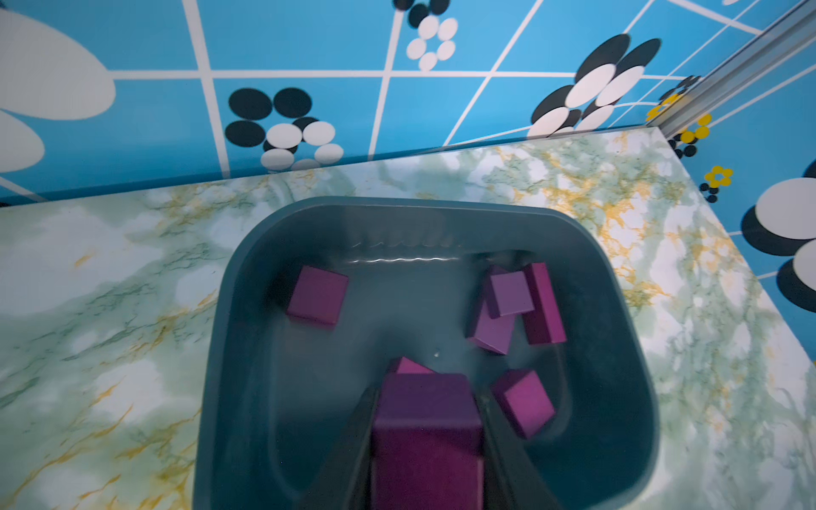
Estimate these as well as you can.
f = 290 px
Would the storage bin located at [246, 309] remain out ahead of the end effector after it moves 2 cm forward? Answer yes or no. yes
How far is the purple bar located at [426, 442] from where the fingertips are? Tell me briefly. About 2.3 cm from the purple bar located at [426, 442].
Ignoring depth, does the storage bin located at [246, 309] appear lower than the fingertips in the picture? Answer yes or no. No.
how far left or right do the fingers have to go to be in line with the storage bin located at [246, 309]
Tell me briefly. Just about 8.8 cm left.
